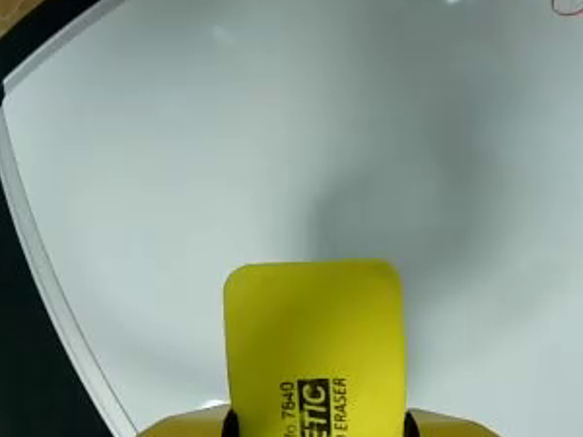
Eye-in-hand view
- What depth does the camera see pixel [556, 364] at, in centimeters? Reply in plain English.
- Pixel [556, 364] lies at roughly 17.9 cm from the camera.
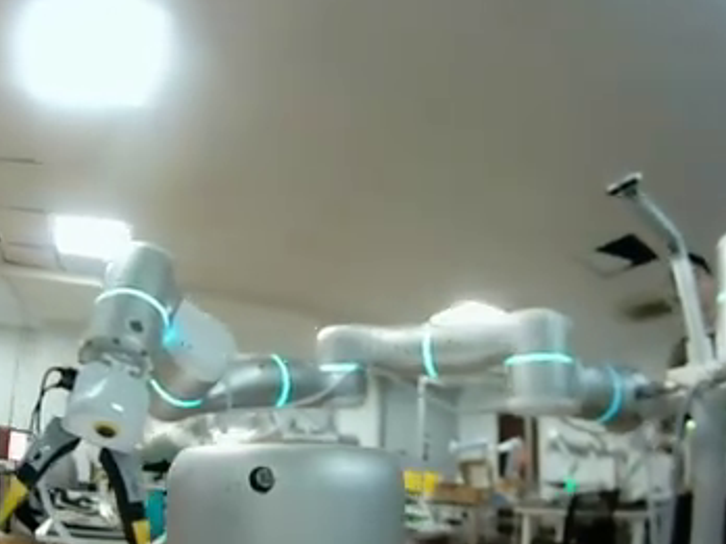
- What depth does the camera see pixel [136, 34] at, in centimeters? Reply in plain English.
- Pixel [136, 34] lies at roughly 146.3 cm from the camera.
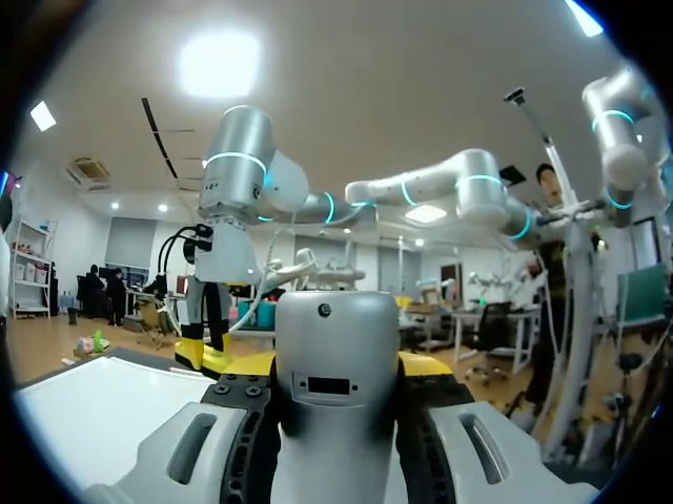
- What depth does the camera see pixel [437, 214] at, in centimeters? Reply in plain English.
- Pixel [437, 214] lies at roughly 396.9 cm from the camera.
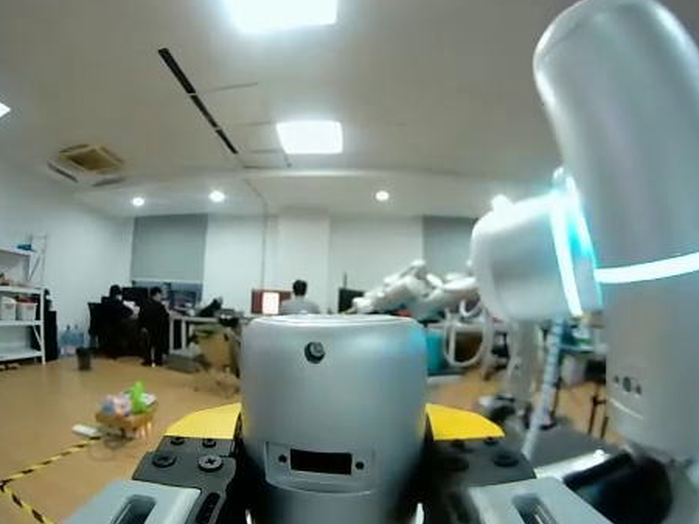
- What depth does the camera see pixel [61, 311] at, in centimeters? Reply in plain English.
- Pixel [61, 311] lies at roughly 338.6 cm from the camera.
